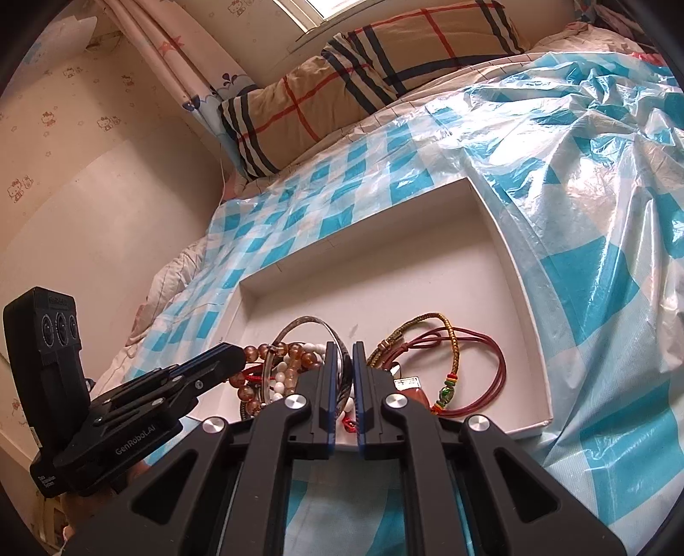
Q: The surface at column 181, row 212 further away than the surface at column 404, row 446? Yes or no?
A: yes
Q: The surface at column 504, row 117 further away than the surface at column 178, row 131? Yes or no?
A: no
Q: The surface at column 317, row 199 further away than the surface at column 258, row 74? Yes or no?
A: no
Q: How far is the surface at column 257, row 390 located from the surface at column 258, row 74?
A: Approximately 122 cm.
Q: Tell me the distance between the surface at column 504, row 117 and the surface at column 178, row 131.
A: It's about 140 cm.
